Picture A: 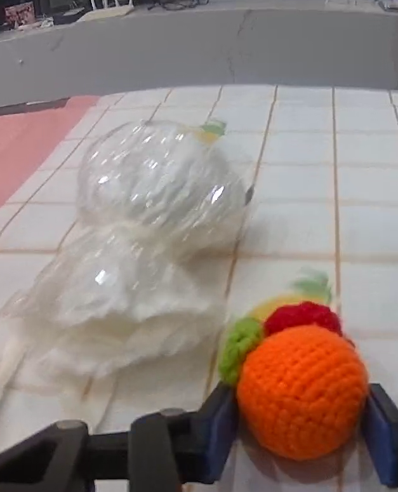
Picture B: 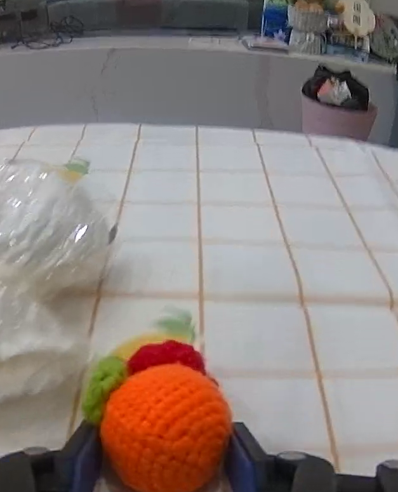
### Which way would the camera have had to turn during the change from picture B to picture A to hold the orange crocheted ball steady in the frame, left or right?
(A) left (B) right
B

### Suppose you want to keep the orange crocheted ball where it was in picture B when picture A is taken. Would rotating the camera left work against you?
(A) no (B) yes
B

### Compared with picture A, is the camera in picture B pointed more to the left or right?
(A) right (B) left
A

